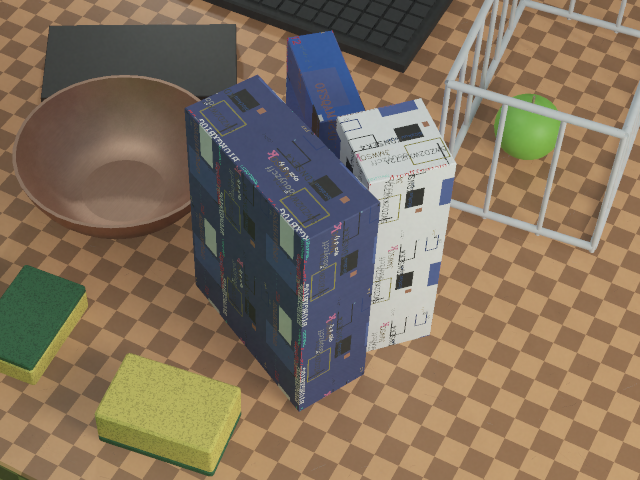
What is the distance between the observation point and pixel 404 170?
3.154 feet

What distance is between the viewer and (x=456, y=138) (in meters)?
1.259

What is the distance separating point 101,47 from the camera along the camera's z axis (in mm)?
1294

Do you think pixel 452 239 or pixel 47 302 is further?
pixel 452 239

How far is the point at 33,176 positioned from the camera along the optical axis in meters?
1.182

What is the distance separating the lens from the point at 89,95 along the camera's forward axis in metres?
1.226

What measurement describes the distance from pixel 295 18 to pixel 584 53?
28.3cm

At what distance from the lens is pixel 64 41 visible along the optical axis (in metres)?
1.298

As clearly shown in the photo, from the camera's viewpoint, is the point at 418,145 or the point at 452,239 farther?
the point at 452,239

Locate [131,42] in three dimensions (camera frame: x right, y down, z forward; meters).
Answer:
(-0.177, -0.185, 1.300)

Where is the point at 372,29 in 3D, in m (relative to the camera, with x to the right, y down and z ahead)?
(0.051, -0.203, 1.339)

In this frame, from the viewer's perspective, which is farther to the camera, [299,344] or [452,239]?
[452,239]

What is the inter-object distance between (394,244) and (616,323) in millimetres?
236

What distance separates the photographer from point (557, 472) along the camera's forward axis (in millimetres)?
1048

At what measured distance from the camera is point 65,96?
121.4 centimetres

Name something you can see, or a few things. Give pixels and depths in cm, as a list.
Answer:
- bowl (108, 156): 123.4 cm
- box (408, 211): 99.1 cm

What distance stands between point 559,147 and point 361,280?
0.225 meters

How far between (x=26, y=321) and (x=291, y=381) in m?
0.216
